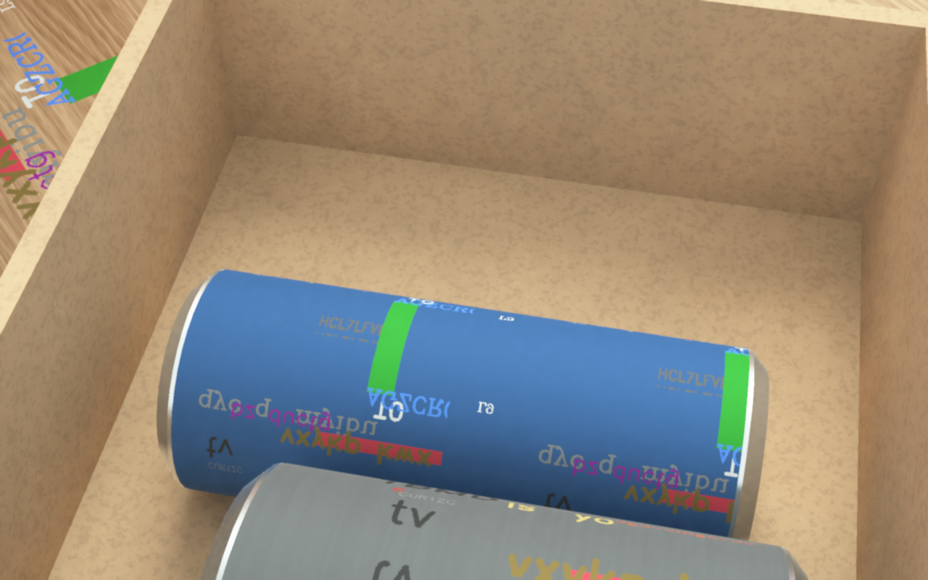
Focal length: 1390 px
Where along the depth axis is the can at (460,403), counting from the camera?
30.1 cm.
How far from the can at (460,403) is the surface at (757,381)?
6.5 cm.
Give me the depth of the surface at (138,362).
36.8 cm.
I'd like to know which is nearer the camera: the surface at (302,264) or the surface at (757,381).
The surface at (757,381).
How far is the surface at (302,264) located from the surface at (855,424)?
15.6 cm.
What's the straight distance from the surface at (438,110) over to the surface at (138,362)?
11.1 cm.
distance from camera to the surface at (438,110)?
40.1 cm.
